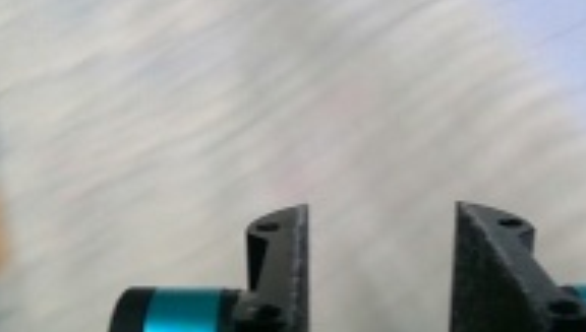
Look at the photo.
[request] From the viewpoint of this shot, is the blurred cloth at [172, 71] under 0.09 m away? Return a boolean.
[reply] False
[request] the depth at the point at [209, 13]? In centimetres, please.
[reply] About 21.8 cm.
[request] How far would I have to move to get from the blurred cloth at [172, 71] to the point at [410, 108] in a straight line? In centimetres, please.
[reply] I get 7.3 cm.
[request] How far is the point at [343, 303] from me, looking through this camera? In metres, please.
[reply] The camera is 0.147 m from the point at [343, 303].
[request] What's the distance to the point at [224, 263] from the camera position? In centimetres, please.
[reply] 15.9 cm.
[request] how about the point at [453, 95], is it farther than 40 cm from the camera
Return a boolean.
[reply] False
